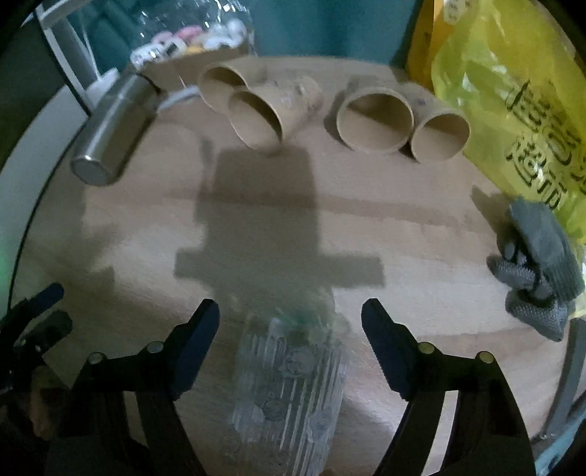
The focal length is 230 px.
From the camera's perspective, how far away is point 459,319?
0.140m

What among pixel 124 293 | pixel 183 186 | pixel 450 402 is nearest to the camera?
pixel 450 402

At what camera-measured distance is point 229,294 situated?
16.3 cm

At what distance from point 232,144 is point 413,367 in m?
0.245

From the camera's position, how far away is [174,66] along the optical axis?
0.821ft

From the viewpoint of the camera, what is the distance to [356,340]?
0.144 m

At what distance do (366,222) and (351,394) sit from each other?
0.133 meters

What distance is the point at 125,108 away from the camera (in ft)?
0.642

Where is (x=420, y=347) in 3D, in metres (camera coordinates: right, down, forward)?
(0.046, 0.039, 0.066)

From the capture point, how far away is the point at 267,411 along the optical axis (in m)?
0.121

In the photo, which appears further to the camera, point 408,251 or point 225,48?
point 225,48

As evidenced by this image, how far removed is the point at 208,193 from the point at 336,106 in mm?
187

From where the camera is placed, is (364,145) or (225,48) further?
(225,48)

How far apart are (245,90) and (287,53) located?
0.959ft

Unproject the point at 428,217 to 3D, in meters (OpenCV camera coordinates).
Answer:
(0.122, -0.018, 0.179)

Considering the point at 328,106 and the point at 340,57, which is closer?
the point at 328,106

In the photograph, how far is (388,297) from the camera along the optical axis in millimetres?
155

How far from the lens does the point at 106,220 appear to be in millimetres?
199

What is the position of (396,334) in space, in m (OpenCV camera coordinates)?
(0.039, 0.036, 0.075)

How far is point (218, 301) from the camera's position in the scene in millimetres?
161

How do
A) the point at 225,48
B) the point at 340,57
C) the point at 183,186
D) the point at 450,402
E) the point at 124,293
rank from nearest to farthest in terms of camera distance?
the point at 450,402 < the point at 124,293 < the point at 183,186 < the point at 225,48 < the point at 340,57

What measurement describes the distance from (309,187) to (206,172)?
0.343ft

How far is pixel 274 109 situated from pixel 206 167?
3.75 inches
